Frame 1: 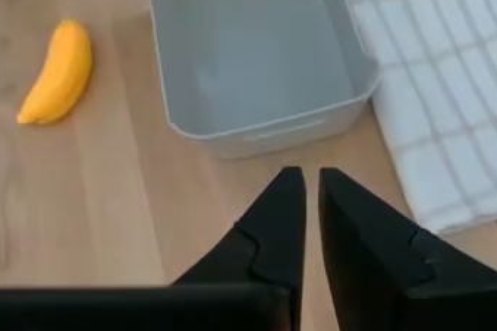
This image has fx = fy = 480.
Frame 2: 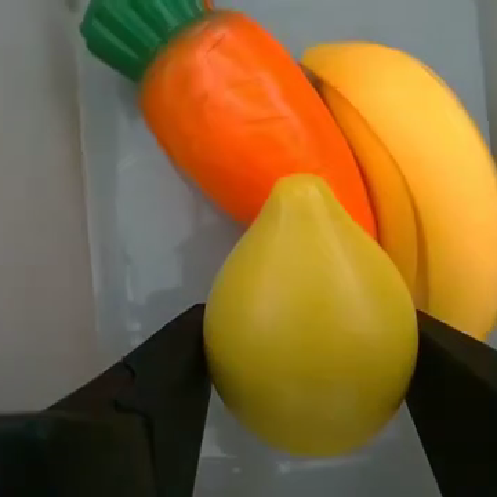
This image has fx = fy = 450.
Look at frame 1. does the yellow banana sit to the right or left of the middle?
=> left
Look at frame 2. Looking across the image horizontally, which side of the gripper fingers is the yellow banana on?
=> right
